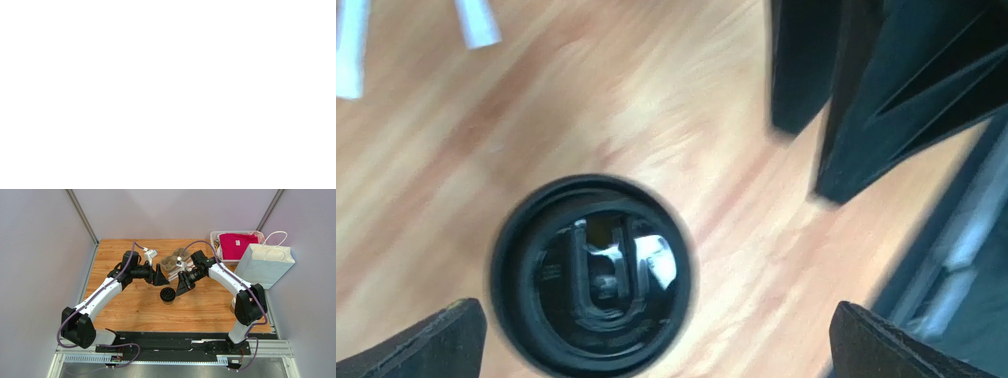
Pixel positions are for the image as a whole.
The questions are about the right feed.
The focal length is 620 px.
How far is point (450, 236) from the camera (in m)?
0.327
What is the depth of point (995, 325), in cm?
46.1
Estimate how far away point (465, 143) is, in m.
0.330
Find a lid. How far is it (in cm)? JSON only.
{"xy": [593, 277], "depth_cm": 24.4}
